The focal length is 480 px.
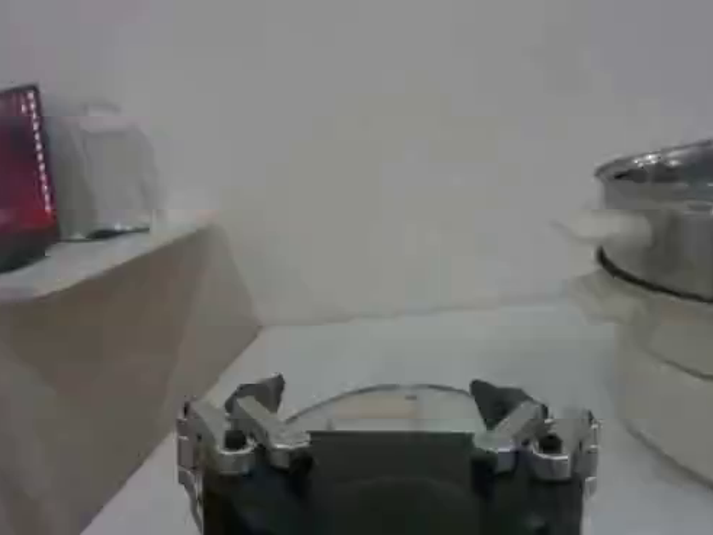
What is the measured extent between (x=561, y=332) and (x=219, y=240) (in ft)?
1.845

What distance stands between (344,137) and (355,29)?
15.0 centimetres

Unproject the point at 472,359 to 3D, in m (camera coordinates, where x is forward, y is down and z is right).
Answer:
(0.606, 0.117, 0.147)

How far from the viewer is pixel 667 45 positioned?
605 millimetres

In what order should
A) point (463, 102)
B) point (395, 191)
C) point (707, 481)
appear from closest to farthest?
1. point (707, 481)
2. point (463, 102)
3. point (395, 191)

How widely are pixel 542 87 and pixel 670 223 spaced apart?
0.419 metres

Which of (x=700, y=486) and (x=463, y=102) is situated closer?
(x=700, y=486)

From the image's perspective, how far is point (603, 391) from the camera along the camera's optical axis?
48.5cm

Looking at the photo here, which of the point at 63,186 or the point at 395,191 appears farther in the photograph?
the point at 63,186

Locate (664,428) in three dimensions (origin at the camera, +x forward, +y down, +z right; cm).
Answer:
(36.8, 12.4, 23.8)

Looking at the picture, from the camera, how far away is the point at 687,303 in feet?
1.002

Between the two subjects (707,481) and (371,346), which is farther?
(371,346)

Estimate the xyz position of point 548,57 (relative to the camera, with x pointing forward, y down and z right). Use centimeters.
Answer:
(64.0, -28.2, 25.7)

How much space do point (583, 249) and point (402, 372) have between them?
13.17 inches

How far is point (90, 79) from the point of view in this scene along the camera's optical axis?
791 millimetres

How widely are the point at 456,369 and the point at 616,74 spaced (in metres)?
0.440

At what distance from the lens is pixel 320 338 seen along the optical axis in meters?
0.774

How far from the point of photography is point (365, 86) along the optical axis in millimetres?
704

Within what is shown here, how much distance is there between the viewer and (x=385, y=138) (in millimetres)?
721

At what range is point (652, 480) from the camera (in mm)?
370

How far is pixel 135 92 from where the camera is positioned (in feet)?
2.562

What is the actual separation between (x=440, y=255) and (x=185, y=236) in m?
0.392

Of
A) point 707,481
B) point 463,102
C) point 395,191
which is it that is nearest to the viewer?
point 707,481
